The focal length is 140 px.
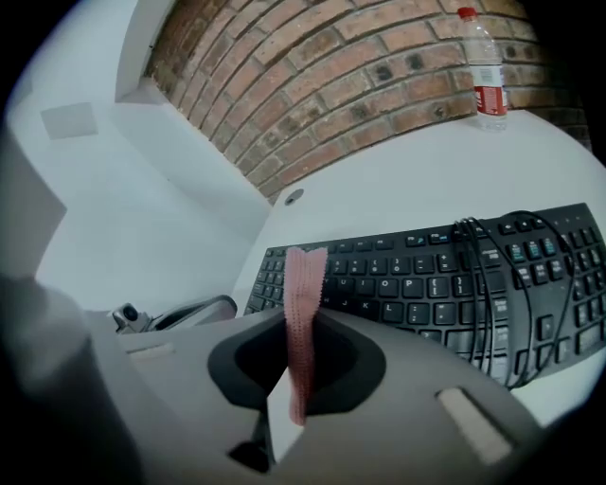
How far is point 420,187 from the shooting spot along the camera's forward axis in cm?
16.3

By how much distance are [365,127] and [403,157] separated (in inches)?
5.31

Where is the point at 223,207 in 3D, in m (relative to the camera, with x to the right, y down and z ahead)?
(-0.260, -0.100, 0.434)

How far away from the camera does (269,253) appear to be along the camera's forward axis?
9.36 inches

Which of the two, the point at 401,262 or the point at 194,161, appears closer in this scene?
the point at 401,262

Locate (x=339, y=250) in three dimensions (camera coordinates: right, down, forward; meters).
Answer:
(0.040, 0.014, 0.154)

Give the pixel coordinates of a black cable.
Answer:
(487, 296)

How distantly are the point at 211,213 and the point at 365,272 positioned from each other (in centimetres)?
45.5

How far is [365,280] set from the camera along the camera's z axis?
11.8cm

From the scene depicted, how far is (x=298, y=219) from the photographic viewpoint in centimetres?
31.0

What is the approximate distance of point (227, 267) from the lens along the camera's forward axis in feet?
1.391

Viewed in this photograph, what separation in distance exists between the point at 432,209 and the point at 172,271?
0.570 metres

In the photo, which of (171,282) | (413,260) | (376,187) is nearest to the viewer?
(413,260)

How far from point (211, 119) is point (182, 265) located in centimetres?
45.3

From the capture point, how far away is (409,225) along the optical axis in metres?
0.148

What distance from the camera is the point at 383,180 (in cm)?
21.8

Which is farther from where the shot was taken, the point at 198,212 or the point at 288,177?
the point at 288,177

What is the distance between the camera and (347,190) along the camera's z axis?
261mm
